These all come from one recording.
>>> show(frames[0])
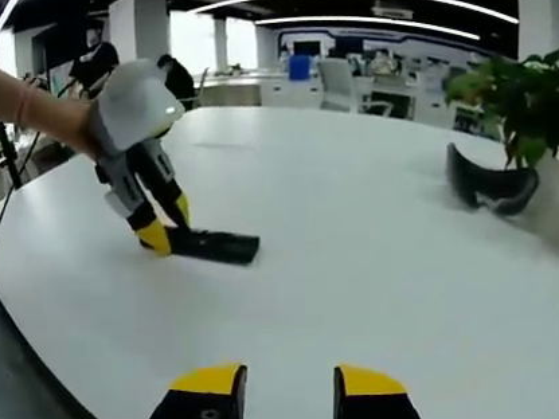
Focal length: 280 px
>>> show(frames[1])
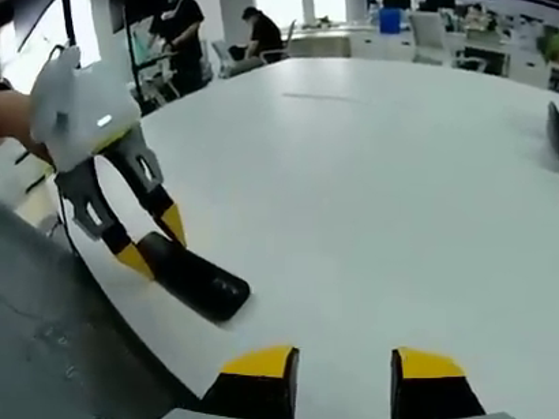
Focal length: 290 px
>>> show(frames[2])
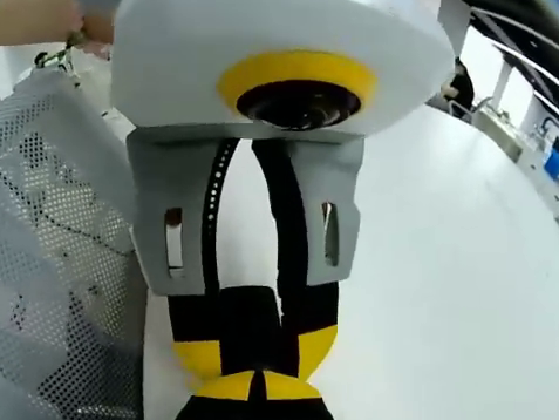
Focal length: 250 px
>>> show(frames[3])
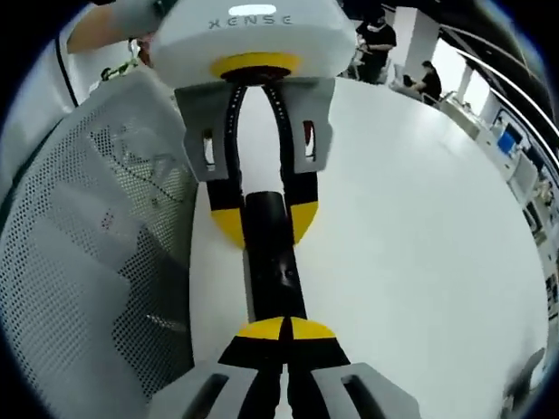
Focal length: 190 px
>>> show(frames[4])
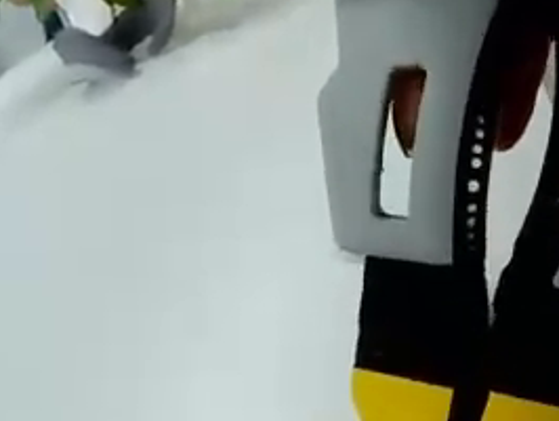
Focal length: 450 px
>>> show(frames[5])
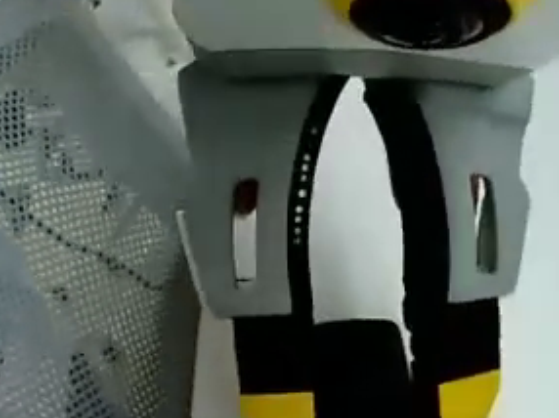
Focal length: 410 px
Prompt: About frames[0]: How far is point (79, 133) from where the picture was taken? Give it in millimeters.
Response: 223 mm

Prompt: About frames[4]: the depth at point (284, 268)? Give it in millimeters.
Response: 200 mm

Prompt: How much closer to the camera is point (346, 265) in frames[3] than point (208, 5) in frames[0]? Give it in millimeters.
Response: 4017 mm

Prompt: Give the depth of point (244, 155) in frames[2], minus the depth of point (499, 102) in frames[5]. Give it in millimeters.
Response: 188 mm

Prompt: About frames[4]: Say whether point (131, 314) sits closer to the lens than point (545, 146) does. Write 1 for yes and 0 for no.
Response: 1

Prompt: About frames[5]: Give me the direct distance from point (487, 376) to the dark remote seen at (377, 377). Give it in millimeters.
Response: 43 mm

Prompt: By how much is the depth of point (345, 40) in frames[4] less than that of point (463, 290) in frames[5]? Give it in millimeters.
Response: 26 mm

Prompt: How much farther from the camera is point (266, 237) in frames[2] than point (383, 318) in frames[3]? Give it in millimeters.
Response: 73 mm

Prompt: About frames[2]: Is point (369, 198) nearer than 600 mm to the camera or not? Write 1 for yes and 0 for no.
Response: 1

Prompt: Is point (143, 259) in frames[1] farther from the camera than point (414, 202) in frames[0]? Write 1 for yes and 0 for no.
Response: 0

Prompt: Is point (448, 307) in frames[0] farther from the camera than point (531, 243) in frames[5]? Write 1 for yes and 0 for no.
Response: 1

